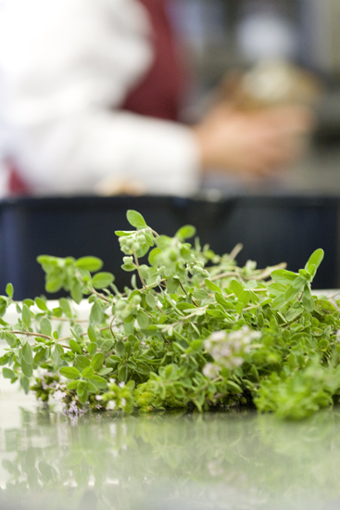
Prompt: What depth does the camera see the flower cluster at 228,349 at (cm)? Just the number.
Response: 40.4

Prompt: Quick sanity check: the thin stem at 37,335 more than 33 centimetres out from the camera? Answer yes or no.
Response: yes

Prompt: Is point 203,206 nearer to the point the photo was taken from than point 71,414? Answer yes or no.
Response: no

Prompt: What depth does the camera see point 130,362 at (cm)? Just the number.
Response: 43.7

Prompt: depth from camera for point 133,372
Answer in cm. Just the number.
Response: 44.1

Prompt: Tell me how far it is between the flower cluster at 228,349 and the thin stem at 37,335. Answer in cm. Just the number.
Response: 10.3

